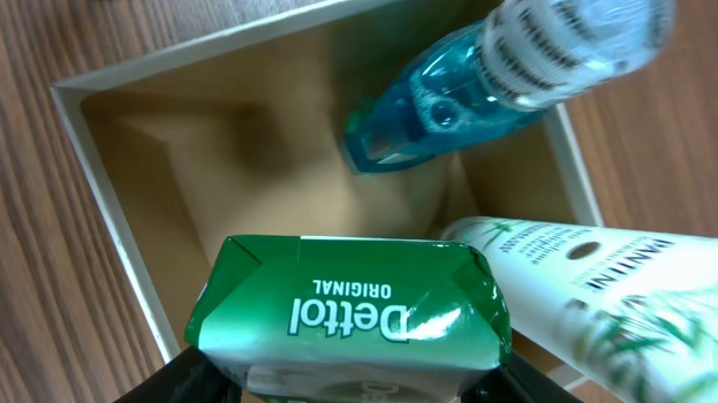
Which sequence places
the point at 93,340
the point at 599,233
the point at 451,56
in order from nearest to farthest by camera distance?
the point at 451,56 < the point at 599,233 < the point at 93,340

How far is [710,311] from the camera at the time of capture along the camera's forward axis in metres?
0.092

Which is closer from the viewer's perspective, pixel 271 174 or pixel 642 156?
pixel 271 174

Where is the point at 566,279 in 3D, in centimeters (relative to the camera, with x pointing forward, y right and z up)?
(12.7, 7.1, -2.6)

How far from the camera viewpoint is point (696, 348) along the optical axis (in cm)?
8.8

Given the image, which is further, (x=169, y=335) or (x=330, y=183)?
(x=330, y=183)

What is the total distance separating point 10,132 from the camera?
8.40 inches

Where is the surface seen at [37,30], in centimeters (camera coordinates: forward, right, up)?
(21.6, -18.7, 10.0)

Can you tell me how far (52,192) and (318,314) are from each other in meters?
0.229

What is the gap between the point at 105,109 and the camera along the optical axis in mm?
152

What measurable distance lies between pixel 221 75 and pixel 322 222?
112mm

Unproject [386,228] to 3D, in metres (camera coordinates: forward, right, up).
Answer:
(0.251, 0.019, -0.018)

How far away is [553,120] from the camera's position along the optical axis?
0.163 m

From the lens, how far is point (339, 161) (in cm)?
24.6

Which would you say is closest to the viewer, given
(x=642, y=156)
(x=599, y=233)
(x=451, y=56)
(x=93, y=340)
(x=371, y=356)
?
(x=371, y=356)

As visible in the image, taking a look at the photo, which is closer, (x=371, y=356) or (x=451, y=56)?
(x=371, y=356)

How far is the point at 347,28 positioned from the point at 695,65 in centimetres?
31.1

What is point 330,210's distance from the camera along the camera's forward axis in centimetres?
24.5

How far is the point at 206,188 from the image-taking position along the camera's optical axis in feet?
0.759

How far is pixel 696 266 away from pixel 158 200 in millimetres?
209

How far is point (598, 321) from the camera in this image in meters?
0.108

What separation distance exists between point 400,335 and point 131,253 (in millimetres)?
113

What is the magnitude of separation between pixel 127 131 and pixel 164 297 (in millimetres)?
84
